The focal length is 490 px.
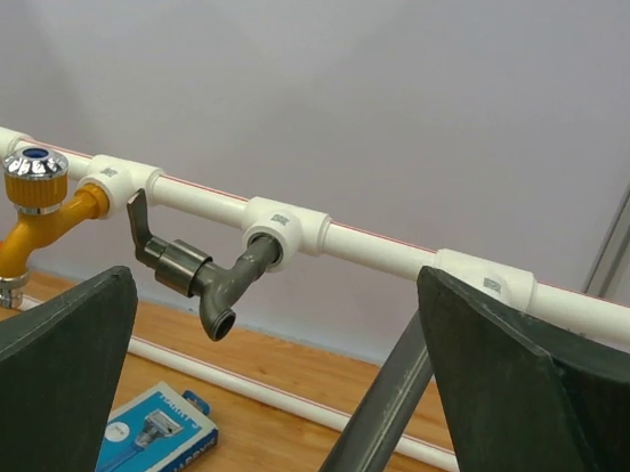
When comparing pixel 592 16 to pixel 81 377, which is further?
pixel 592 16

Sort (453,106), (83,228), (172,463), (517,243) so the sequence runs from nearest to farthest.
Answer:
(172,463), (453,106), (517,243), (83,228)

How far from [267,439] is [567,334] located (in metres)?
0.638

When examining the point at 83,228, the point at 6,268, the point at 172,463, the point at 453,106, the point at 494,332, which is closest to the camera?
the point at 494,332

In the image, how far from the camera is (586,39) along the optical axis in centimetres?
62.2

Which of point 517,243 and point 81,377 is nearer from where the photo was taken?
point 81,377

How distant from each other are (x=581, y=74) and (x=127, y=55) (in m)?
0.653

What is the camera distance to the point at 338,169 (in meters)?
0.753

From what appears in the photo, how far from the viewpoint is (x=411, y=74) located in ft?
2.225

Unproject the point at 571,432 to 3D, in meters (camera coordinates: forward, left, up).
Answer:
(0.075, -0.037, -0.029)

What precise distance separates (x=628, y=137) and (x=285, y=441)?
1.990 ft

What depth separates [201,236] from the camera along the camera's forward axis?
2.789ft

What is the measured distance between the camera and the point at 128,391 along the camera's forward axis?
696 millimetres

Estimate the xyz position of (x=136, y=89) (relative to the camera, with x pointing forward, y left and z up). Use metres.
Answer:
(0.766, 0.290, 0.238)

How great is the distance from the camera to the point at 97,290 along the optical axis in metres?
0.119

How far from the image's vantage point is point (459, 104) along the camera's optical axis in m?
0.682

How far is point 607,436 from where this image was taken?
67 mm

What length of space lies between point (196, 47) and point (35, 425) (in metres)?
0.723

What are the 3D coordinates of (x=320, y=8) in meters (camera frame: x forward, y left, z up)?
(0.666, -0.006, 0.315)

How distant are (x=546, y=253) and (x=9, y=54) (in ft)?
3.035

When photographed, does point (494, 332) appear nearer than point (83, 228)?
Yes

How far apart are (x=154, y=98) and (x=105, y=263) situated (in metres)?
0.348

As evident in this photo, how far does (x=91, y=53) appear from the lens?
757 millimetres
